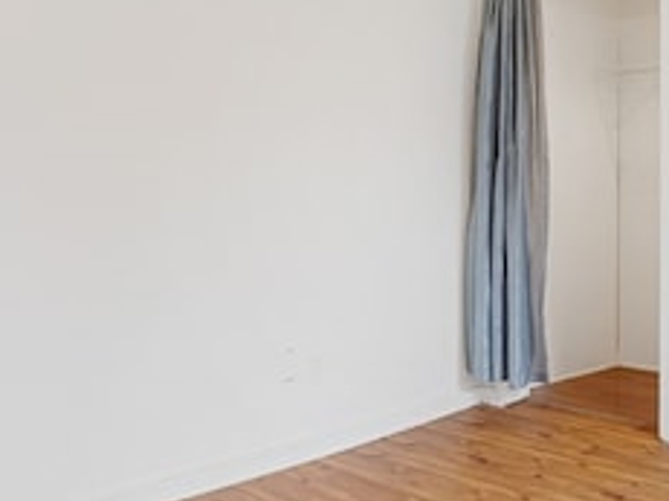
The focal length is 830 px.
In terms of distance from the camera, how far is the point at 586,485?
10.8ft

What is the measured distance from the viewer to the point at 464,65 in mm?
4437

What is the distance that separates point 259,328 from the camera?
3740mm

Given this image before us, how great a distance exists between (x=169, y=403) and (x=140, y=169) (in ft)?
3.01

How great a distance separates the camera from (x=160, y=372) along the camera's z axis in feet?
11.4

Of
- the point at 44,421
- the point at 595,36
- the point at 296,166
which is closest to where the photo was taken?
the point at 44,421

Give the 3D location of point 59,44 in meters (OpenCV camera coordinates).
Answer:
(-0.92, -0.73, 3.15)

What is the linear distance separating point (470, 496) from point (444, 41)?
235 centimetres

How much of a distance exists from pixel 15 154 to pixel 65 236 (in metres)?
0.32

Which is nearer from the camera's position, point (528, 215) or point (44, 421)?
point (44, 421)

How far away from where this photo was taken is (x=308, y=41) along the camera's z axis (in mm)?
3805

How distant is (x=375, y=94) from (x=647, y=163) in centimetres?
211

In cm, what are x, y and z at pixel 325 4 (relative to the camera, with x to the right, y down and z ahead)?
(-2, -114, 385)

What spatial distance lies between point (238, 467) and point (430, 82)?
6.80ft

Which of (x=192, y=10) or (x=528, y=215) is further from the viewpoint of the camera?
(x=528, y=215)

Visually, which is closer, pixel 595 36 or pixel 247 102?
pixel 247 102

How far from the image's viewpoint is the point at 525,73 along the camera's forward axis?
13.6ft

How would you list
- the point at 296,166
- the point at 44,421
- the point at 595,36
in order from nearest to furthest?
the point at 44,421, the point at 296,166, the point at 595,36

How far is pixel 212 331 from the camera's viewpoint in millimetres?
3602

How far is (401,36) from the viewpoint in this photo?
164 inches

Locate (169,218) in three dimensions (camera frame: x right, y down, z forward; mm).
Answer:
(-602, -135, 3451)

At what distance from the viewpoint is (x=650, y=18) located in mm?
5017

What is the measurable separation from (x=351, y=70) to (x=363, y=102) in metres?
0.16
